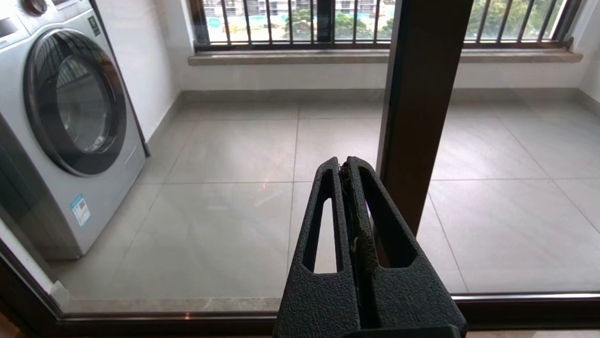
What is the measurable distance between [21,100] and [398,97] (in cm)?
101.6

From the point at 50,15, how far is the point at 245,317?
1070mm

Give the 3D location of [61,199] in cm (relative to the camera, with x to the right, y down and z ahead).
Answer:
(-77.1, 9.9, 114.1)

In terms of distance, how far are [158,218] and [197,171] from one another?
25.8 centimetres

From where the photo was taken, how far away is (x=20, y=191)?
1083 mm

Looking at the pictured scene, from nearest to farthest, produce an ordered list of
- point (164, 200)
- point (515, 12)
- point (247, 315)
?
point (247, 315) < point (164, 200) < point (515, 12)

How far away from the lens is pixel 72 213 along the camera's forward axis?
119.4cm

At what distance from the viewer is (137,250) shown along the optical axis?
1.194 metres

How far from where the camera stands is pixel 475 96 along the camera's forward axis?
1900 mm

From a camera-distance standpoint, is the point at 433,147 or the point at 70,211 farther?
the point at 70,211

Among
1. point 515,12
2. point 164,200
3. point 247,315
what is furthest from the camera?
point 515,12

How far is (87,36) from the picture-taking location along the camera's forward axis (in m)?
1.248

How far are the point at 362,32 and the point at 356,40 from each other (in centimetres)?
5.2

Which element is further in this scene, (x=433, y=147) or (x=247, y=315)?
(x=247, y=315)

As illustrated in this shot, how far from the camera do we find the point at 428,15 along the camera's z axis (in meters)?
0.466

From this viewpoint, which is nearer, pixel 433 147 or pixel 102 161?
pixel 433 147

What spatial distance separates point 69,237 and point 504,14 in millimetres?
2448

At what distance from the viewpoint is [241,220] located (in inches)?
49.32

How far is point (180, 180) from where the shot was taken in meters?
1.405

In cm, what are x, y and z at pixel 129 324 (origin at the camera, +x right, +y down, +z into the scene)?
(-51.9, 47.4, 105.8)

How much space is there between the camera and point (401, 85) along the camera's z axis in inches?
21.11

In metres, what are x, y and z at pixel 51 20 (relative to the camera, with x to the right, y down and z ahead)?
(-0.753, -0.449, 1.084)

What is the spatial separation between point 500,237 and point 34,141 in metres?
1.642
